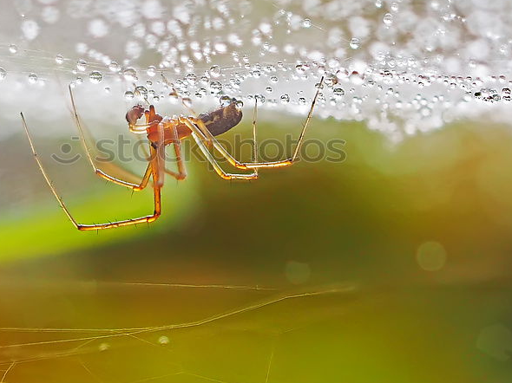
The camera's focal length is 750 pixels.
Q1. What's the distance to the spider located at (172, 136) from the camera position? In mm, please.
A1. 32 millimeters

